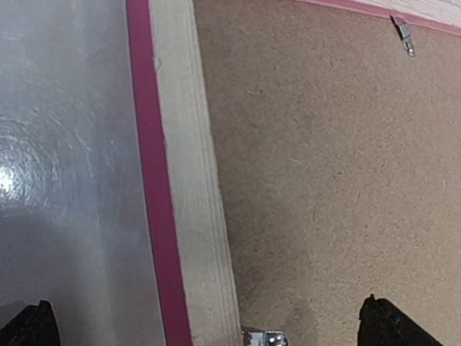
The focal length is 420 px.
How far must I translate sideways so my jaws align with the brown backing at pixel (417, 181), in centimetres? 8.6 centimetres to the right to line up with the brown backing at pixel (417, 181).
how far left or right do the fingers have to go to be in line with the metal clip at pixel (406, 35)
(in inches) 3.7 inches to the right, more or less.
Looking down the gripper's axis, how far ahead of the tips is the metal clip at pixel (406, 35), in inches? 4.4 inches along the approach axis.
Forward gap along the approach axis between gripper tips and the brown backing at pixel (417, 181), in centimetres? Something like 6.5 centimetres.
